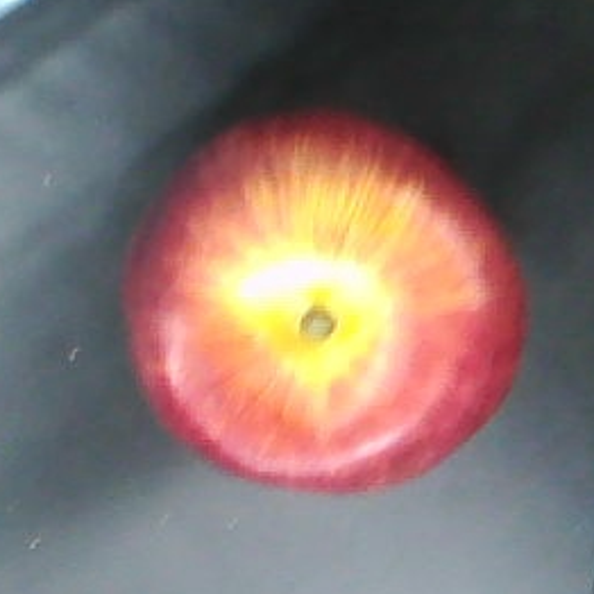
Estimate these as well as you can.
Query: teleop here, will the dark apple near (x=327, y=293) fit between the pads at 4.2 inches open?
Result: Yes.
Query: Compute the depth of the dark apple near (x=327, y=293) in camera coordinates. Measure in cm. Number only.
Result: 20.7
